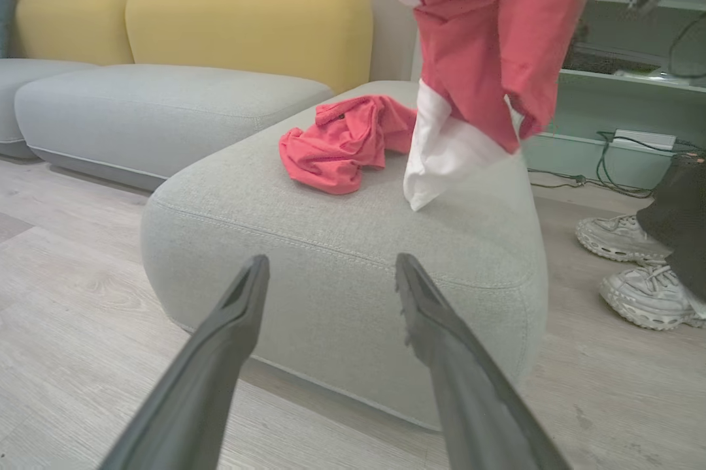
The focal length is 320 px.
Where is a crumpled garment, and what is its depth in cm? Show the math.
Pixel: (344, 141)
Endpoints: (293, 180), (398, 102)
Size in pixels = √((398 − 293)² + (180 − 102)²) = 131 px
Actual size ≈ 18.0 cm
Depth = focal length × actual size / size in pixels = 320 × 18.0 / 131 = 44.0 cm
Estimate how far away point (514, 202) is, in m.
0.45
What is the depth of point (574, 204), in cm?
125.9
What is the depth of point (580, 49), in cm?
130.0
